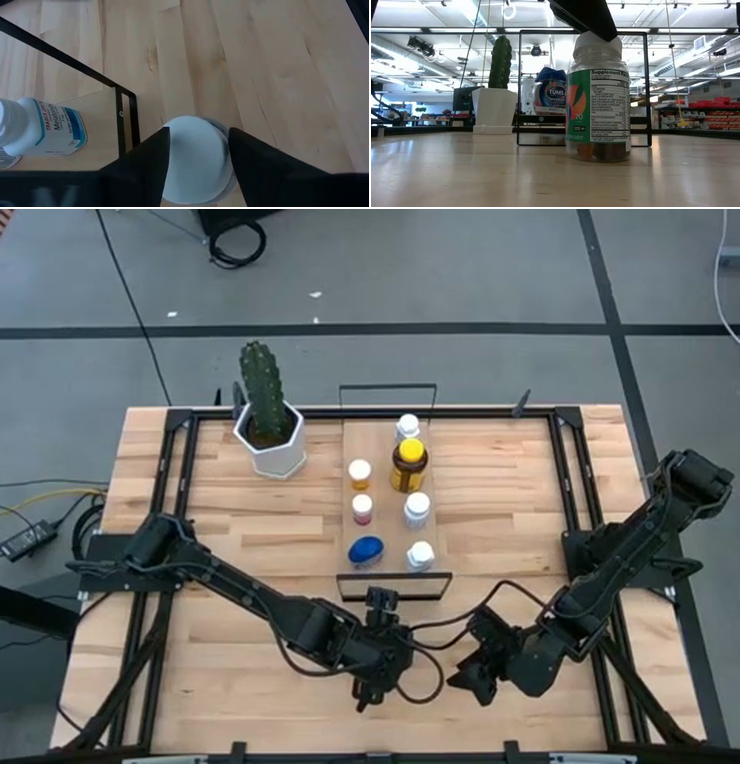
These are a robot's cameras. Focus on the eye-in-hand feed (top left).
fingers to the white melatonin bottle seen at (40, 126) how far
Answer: 14.8 centimeters
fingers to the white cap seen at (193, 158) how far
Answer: 1.4 centimeters
